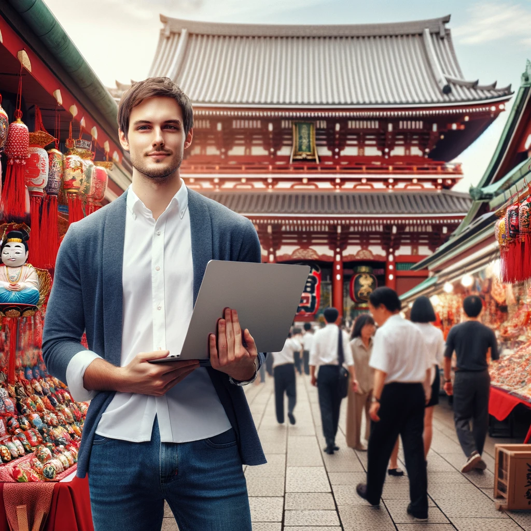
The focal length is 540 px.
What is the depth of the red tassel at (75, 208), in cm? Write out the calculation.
Opposite edges: (67, 192), (69, 224)
Real size ≈ 21.9 cm
Size in pixels = √((69 − 67)² + (224 − 192)²) = 32 px
Depth = focal length × real size / size in pixels = 540 × 21.9 / 32 = 369.6 cm
